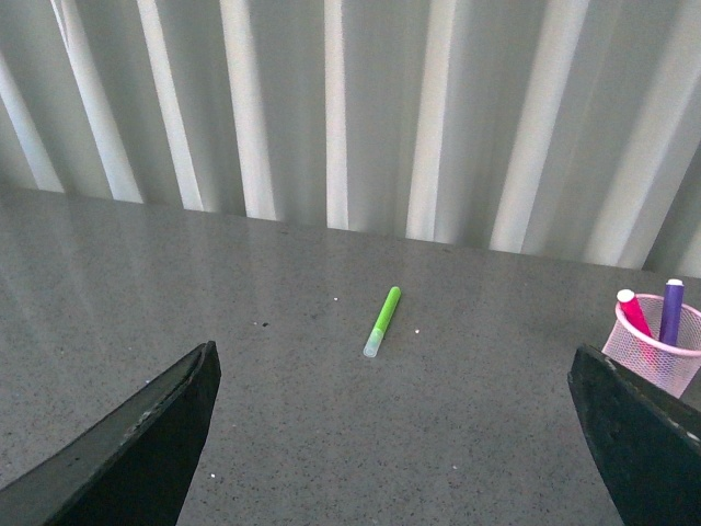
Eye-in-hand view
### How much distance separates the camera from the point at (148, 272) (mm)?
Roughly 642mm.

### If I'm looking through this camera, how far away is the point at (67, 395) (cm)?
Roughly 44.3cm.

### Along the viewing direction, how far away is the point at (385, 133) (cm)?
Roughly 68.7cm.

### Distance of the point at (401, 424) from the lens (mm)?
Roughly 426mm.

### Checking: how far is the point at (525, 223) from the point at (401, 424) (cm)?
Roughly 41.7cm.

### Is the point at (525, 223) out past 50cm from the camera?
Yes.

